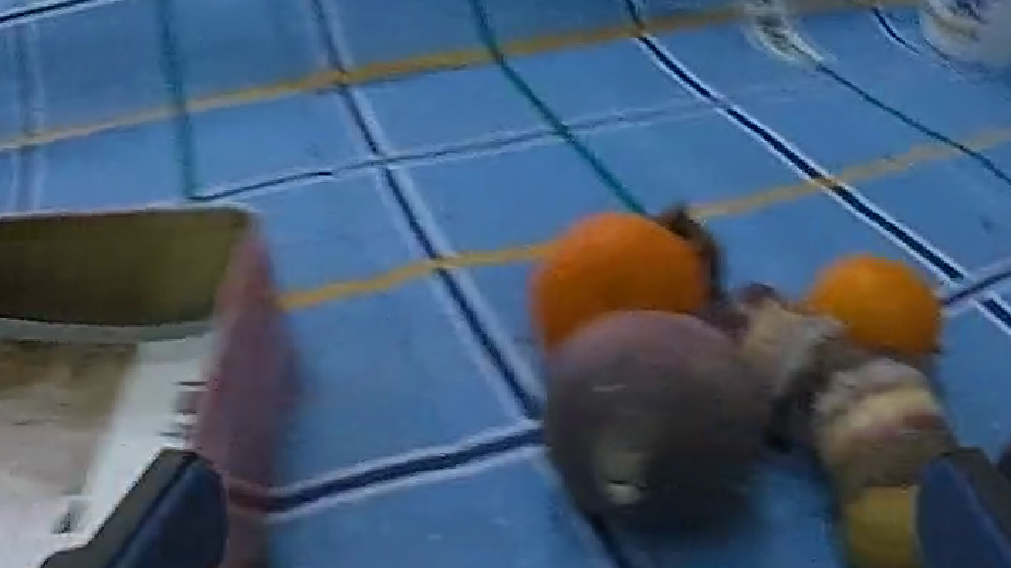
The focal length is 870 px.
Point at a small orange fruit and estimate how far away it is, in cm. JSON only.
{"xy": [872, 297], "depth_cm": 22.7}
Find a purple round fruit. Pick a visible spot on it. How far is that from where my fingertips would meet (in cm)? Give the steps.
Where the fingertips would meet: pixel (565, 440), depth ≈ 13.1 cm
Purple round fruit: pixel (651, 399), depth ≈ 17.7 cm
Ahead = object depth - fingertip depth = 17.7 - 13.1 = 4.6 cm
Right of the fingertips ≈ 1.8 cm
Down from the fingertips ≈ 0.4 cm
Distance = √(ahead² + right² + down²) = √(4.6² + 1.8² + 0.4²) = 5.0 cm
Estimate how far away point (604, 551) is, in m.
0.189
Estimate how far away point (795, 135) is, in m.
0.361
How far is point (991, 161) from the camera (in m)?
0.342
